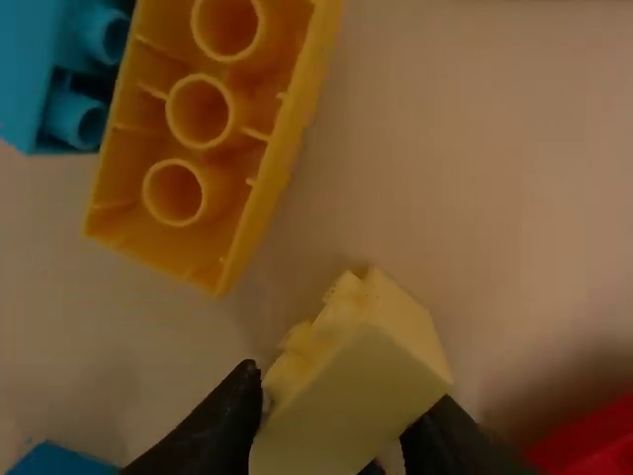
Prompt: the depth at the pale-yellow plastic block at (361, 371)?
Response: The pale-yellow plastic block at (361, 371) has a depth from the camera of 6.7 centimeters.

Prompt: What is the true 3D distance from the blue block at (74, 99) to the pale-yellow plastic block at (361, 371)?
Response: The 3D distance between the blue block at (74, 99) and the pale-yellow plastic block at (361, 371) comes to 7.2 centimeters.

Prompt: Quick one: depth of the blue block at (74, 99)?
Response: In camera coordinates, the blue block at (74, 99) has a depth of 7.0 centimeters.

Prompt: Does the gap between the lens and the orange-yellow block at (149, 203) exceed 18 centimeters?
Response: no

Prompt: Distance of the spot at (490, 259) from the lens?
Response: The spot at (490, 259) has a depth from the camera of 9.3 centimeters.

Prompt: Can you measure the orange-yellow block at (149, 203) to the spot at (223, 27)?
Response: The real-world distance between the orange-yellow block at (149, 203) and the spot at (223, 27) is approximately 3.7 centimeters.

